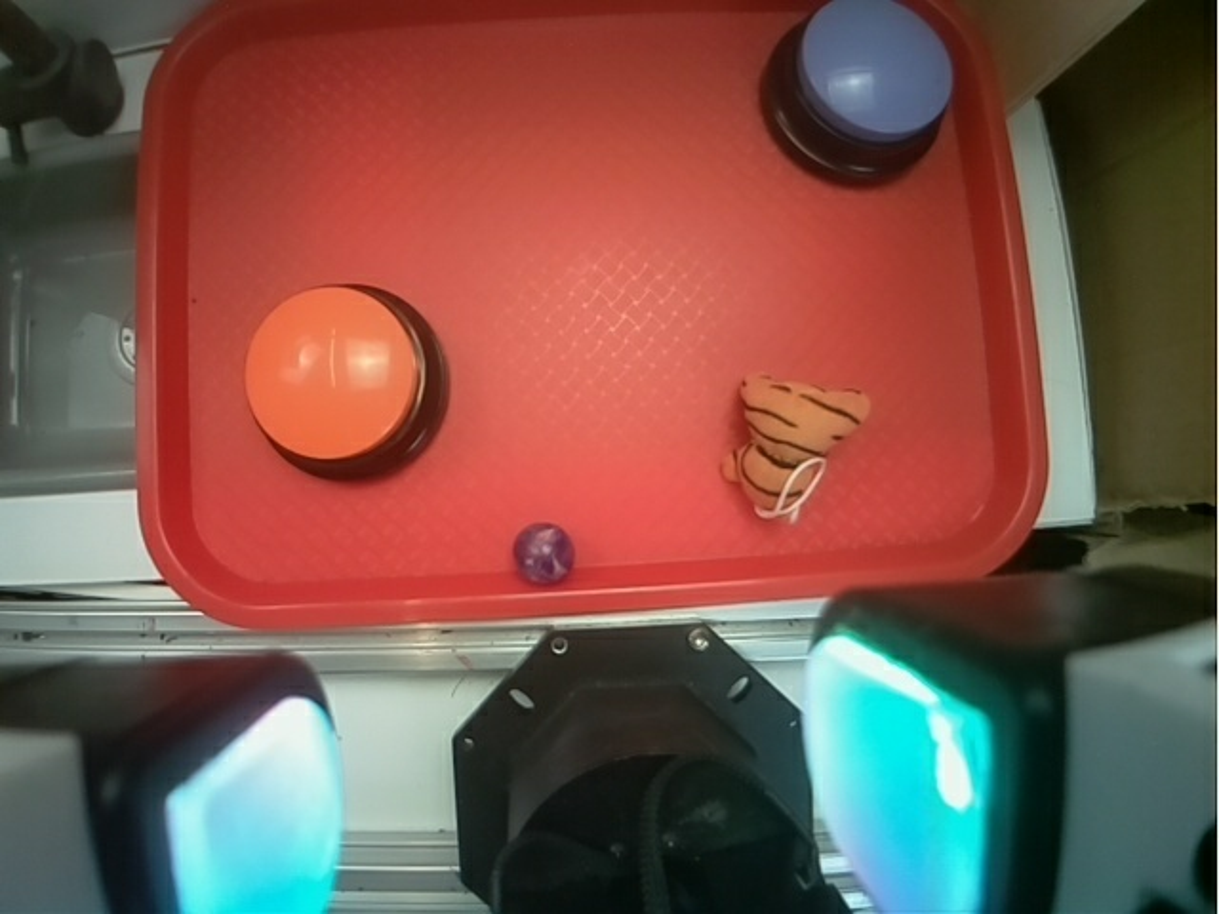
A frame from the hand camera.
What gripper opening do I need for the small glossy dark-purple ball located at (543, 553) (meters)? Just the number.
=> 0.026
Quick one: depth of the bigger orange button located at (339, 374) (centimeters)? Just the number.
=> 24.4
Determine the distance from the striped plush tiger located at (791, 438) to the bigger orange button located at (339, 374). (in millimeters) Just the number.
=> 180
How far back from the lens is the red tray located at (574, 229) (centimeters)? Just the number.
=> 28.4
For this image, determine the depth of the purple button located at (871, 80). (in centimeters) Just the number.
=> 25.9
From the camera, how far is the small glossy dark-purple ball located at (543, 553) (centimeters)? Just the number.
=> 26.2
